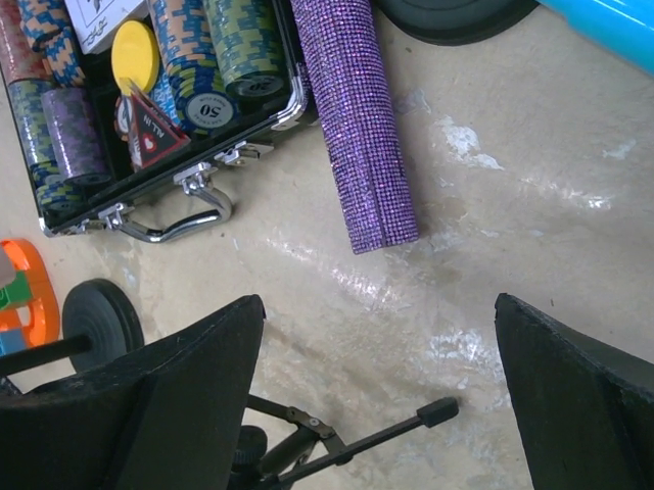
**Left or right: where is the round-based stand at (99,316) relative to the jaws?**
left

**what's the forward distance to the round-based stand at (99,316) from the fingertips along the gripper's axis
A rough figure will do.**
~14 centimeters

